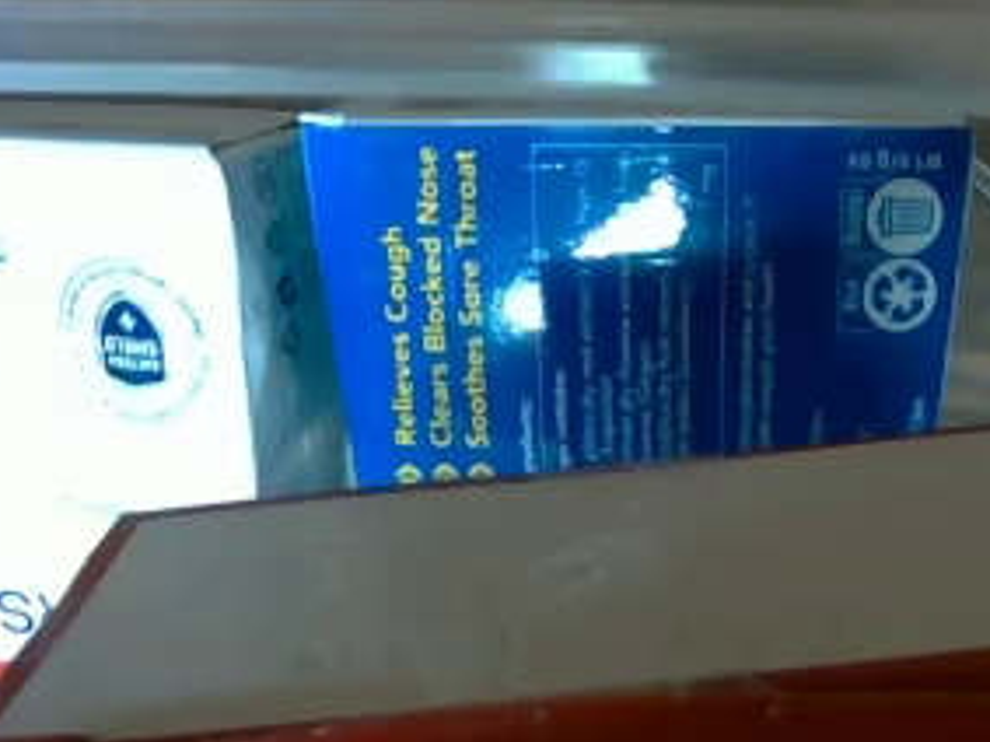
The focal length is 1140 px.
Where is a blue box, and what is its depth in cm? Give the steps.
Location: (634, 295)
Opposite edges: (332, 300), (954, 307)
Span in pixels = sqrt((954 - 332)**2 + (307 - 300)**2) = 622 px
Physical span ~ 7.7 cm
Depth = focal length * physical span / span in pixels = 1140 * 7.7 / 622 = 14.1 cm
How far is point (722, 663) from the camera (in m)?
0.061
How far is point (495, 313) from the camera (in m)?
0.141
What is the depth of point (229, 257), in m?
0.139
